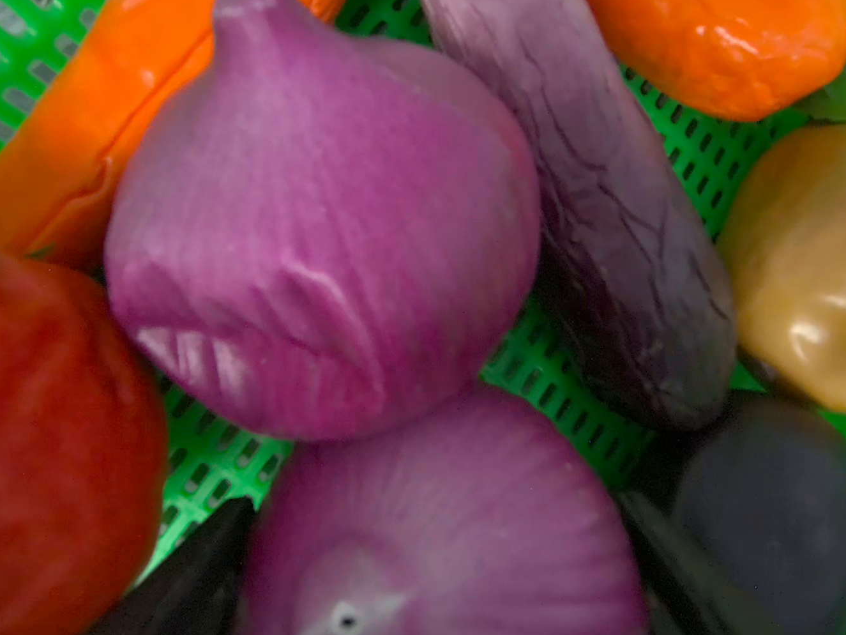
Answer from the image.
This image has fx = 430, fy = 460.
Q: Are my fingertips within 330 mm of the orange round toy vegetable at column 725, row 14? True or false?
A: True.
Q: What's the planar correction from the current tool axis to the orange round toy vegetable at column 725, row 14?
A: Right by 73 mm / up by 94 mm.
